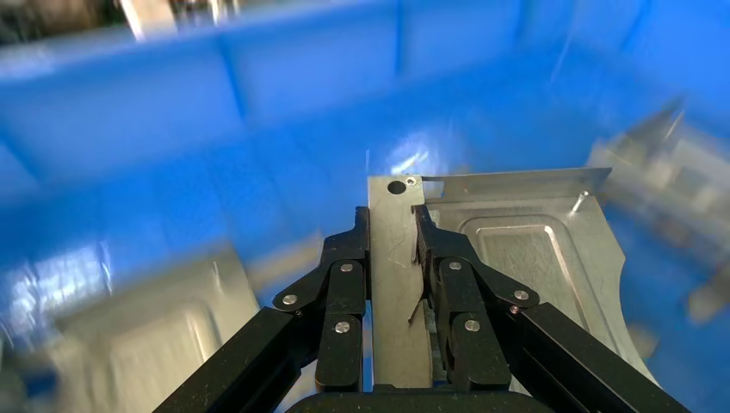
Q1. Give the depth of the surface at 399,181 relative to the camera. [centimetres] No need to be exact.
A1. 18 cm

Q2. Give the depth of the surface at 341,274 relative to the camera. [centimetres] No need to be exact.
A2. 12 cm

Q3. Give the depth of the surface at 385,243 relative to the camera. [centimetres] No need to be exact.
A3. 16 cm

